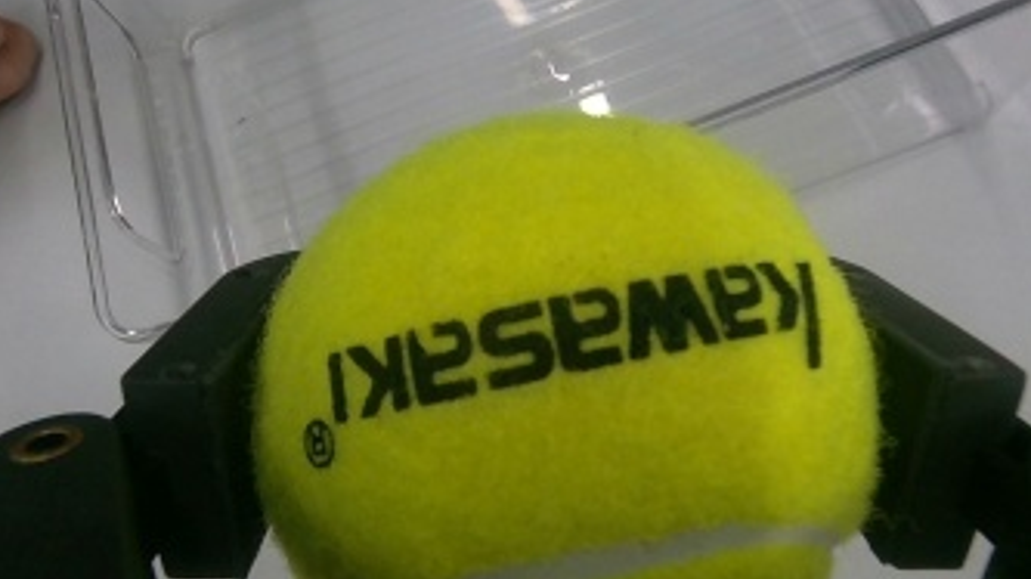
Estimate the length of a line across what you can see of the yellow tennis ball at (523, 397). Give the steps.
Actual size ≈ 6.4 cm
Edge pixels: (255, 397), (874, 397)
Size in pixels = 874 - 255 = 619 px
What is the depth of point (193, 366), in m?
0.072
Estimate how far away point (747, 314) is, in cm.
6.1
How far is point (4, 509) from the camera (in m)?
0.062
